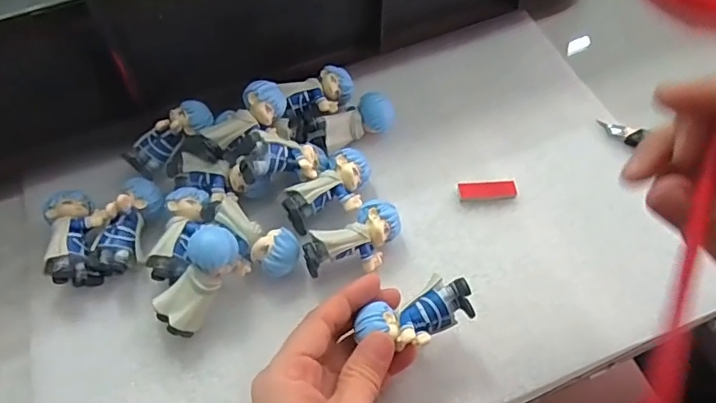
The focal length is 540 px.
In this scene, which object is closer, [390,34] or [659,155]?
[659,155]

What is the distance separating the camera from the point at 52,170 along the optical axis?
1.272 ft

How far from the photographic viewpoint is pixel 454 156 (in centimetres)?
37.8

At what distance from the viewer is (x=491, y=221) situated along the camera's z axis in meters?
0.348

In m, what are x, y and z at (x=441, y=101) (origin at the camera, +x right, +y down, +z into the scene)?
(0.063, -0.075, 0.405)

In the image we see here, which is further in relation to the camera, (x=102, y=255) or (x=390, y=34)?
(x=390, y=34)

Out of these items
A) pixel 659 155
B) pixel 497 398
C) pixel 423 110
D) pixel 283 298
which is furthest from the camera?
pixel 423 110

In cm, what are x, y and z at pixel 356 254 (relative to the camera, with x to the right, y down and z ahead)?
(-0.1, 3.1, 32.2)

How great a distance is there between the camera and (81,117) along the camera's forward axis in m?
0.379

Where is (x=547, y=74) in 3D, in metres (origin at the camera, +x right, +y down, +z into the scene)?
(0.145, -0.097, 0.415)

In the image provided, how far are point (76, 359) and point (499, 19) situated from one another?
1.291ft

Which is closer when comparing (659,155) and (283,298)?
(659,155)

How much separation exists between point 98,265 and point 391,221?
0.575 feet

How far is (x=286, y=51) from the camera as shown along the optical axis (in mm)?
424

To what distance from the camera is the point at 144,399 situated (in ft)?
0.963

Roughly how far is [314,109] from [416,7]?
105 millimetres

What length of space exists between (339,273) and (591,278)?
0.151 m

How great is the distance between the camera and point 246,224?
0.320 meters

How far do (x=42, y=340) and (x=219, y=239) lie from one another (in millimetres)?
121

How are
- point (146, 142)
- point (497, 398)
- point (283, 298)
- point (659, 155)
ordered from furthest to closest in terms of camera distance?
1. point (146, 142)
2. point (283, 298)
3. point (497, 398)
4. point (659, 155)

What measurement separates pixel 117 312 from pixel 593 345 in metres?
0.273

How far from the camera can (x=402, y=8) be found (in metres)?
0.387

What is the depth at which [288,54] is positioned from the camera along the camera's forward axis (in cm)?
42.5
